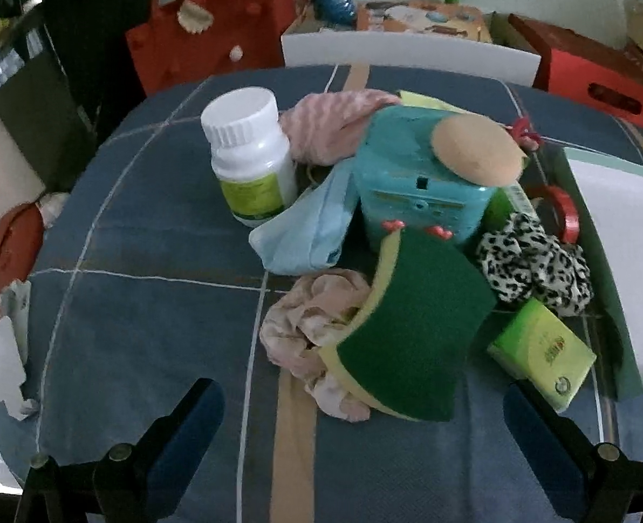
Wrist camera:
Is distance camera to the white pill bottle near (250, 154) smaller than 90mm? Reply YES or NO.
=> NO
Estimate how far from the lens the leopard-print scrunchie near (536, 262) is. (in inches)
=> Around 6.5in.
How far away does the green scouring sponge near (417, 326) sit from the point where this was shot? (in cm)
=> It's about 15.1cm away.
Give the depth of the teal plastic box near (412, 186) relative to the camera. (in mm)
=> The teal plastic box near (412, 186) sits about 164mm away.
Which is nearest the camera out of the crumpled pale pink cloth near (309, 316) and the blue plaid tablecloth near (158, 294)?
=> The crumpled pale pink cloth.
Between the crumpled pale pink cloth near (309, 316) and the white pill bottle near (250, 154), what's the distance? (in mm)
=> I'd say 106mm.
